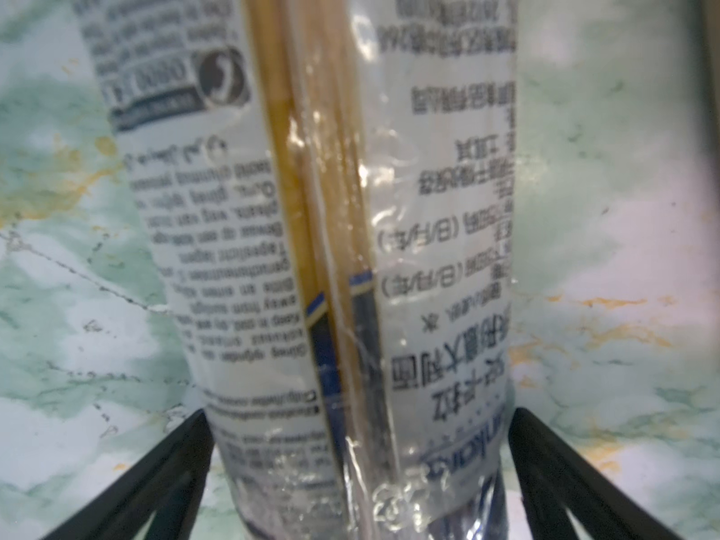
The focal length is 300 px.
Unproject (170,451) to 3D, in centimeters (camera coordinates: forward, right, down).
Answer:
(7.8, -4.7, 4.2)

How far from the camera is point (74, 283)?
0.282ft

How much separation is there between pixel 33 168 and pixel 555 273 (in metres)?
0.14

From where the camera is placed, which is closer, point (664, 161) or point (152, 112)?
point (152, 112)

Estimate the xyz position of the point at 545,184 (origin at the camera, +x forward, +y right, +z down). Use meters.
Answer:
(0.079, 0.049, -0.021)

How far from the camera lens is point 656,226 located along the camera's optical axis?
83mm

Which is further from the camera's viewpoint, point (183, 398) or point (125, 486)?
point (183, 398)

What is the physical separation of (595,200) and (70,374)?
0.16m

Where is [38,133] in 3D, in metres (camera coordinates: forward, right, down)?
(0.074, -0.081, -0.032)

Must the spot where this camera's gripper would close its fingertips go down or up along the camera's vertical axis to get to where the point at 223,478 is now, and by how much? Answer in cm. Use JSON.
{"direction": "down", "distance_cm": 2.1}

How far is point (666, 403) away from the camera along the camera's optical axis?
100 mm

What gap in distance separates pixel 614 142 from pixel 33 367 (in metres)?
0.17

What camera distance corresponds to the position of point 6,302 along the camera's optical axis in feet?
0.29

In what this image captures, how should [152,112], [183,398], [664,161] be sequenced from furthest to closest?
[183,398]
[664,161]
[152,112]

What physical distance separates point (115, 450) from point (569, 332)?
148 mm

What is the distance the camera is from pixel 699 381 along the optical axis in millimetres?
98

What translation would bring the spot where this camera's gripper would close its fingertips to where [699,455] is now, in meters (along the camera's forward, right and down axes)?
(0.009, 0.116, 0.014)

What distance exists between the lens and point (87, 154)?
7.6cm

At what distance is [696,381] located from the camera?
0.10m

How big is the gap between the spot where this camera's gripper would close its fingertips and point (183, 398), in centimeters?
5.5

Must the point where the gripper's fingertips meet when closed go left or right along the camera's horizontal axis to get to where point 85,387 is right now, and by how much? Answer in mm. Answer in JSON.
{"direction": "left", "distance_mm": 85}

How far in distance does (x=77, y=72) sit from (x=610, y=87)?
130 millimetres

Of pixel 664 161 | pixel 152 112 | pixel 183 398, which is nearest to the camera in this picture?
pixel 152 112

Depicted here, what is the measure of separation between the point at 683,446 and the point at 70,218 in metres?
0.20

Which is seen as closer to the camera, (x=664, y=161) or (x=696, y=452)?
(x=664, y=161)

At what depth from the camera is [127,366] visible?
0.309 ft

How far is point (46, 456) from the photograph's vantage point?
104 millimetres
